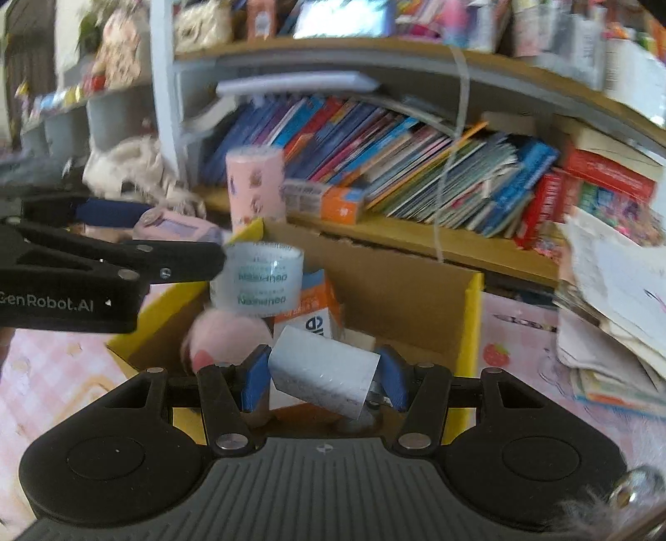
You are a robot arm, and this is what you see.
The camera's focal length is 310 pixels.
Can you estimate how wide the white block actually is, in m? No need to be exact. Use a full sentence.
Answer:
The width across the white block works out to 0.03 meters.
What's the distance to the carton from the camera position, in m? No need to be exact. Tell me briefly.
Answer:
The depth at the carton is 0.27 meters.
What's the as-the-crow-flies distance from the carton located at (x=320, y=310) to the white block located at (x=322, y=376), in m? No need to be exact. Use a full sentence.
Answer:
Taking depth into account, the carton and the white block are 0.16 meters apart.
